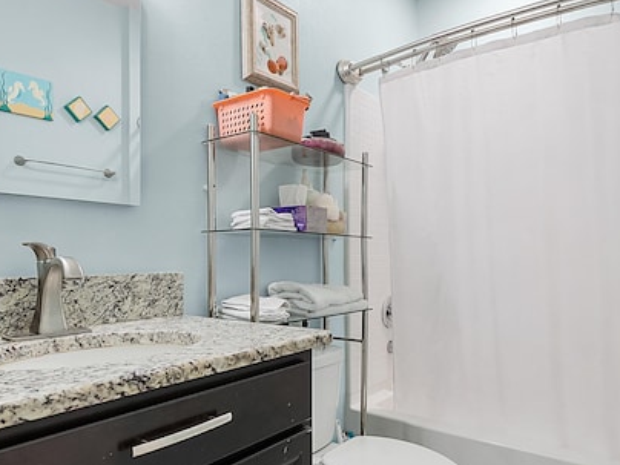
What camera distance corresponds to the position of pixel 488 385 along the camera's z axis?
1.74 m

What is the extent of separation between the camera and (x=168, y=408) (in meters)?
0.73

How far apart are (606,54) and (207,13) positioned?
4.46ft

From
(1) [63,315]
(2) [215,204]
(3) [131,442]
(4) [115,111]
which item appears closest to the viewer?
(3) [131,442]

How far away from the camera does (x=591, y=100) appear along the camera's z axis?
5.11ft

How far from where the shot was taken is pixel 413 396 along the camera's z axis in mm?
1929

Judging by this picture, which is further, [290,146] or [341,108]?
[341,108]

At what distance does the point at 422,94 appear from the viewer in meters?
1.96

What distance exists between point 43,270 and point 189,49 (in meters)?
0.84

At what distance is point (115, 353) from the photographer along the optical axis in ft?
3.58

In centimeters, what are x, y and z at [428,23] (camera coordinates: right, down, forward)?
(70, -121, 271)

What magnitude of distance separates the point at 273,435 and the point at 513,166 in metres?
1.35

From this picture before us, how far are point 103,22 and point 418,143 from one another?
1210mm

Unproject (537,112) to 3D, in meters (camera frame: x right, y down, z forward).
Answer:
(0.85, -0.44, 1.67)

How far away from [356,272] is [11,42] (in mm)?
1486

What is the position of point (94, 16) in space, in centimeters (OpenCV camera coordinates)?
(-56, -57, 131)

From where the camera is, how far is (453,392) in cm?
182

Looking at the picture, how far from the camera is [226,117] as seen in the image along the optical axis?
5.13 feet

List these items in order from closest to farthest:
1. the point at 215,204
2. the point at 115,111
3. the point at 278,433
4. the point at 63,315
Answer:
the point at 278,433, the point at 63,315, the point at 115,111, the point at 215,204

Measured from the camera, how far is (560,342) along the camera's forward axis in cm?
158

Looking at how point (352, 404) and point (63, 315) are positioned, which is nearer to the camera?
point (63, 315)

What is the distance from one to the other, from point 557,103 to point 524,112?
0.12 metres

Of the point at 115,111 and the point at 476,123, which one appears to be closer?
the point at 115,111
